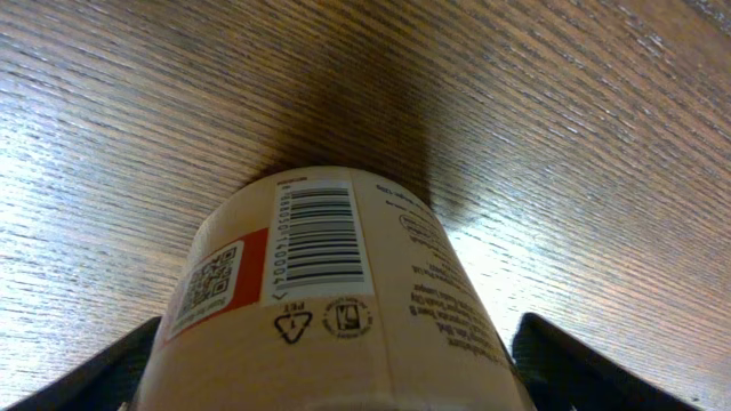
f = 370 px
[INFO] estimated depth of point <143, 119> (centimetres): 7.6
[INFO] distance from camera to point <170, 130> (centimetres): 7.8
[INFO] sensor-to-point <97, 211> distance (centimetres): 8.6
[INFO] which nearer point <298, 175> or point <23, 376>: point <298, 175>
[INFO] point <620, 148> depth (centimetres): 9.4
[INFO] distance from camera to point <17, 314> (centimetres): 10.0
